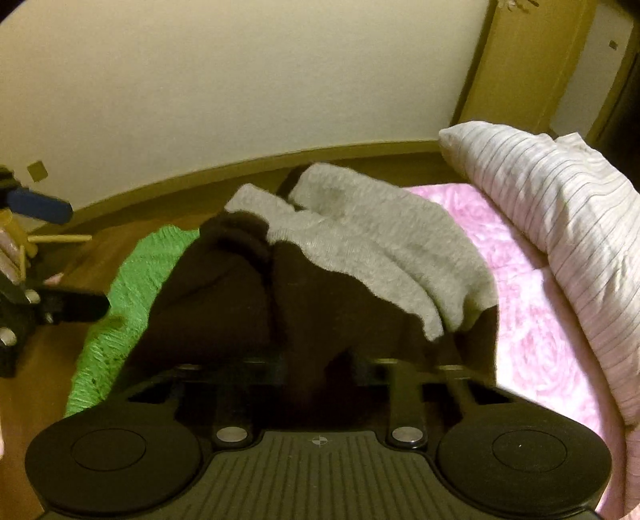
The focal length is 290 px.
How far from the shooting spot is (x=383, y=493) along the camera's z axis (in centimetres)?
3.9

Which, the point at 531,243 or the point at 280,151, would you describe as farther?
the point at 280,151

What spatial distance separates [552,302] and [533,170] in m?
0.174

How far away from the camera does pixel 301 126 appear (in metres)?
1.229

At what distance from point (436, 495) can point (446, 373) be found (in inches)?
1.84

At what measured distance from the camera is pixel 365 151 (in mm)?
1407

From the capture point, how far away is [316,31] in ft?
2.786

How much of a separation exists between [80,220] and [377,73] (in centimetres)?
157.0

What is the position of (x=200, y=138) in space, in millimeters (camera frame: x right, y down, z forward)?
(-471, -557, 1102)

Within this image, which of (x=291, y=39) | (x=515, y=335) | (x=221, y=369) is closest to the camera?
(x=221, y=369)

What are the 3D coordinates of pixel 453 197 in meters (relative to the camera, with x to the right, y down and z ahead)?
(0.200, -0.103, 0.375)

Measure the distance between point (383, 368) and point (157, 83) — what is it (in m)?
1.180

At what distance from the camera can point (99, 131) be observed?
0.850 m

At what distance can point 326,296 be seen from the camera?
140 mm

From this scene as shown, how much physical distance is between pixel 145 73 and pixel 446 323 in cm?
116.5

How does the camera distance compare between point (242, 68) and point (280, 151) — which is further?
point (280, 151)

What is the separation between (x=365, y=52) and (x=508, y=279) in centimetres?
115.2

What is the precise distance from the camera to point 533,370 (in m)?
0.241

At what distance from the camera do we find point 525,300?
0.278 m

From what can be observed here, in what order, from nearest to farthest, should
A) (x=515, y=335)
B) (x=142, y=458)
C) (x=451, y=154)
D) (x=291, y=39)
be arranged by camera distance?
(x=142, y=458), (x=515, y=335), (x=451, y=154), (x=291, y=39)

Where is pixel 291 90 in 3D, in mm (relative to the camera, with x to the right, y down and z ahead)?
(-83, -743, 1059)

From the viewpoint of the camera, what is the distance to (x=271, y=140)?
1241 mm

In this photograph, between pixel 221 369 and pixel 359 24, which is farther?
pixel 359 24
